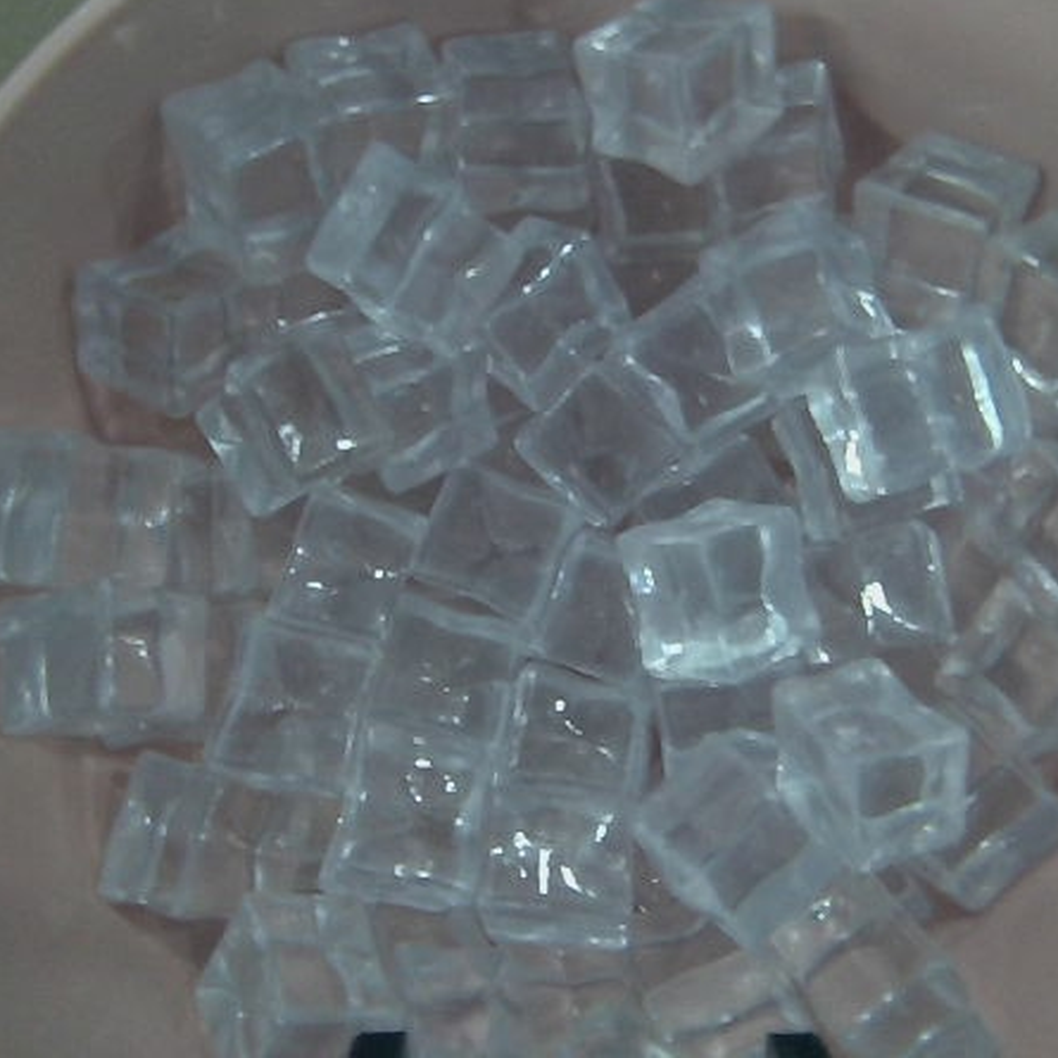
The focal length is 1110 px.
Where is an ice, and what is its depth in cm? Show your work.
Location: (681, 82)
Edge pixels: (589, 94), (774, 75)
Span in pixels = √((774 - 589)² + (94 - 75)²) = 186 px
Physical span ≈ 2.9 cm
Distance = focal length · physical span / span in pixels = 1110 · 2.9 / 186 = 17.3 cm
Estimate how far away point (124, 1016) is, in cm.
16.9
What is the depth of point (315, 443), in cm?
18.9
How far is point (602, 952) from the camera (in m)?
0.184
